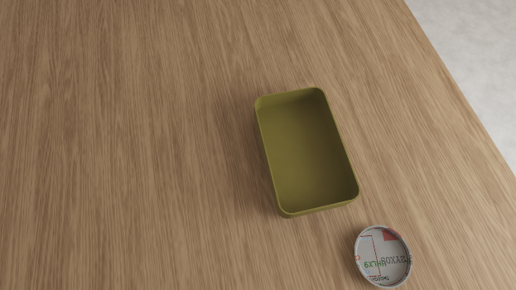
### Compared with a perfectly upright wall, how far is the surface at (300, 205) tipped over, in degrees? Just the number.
90

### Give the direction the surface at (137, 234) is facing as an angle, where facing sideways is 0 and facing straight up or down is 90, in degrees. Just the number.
90

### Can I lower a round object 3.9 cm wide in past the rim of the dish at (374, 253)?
Yep.

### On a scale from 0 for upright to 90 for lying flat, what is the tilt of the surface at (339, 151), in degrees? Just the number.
2

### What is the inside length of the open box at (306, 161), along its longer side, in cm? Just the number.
19.3

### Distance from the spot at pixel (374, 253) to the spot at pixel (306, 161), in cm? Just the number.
16.6

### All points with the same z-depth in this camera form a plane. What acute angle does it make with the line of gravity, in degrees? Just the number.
69

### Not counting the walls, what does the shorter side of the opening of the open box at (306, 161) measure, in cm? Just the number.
12.0

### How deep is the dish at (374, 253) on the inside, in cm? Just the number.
1.0

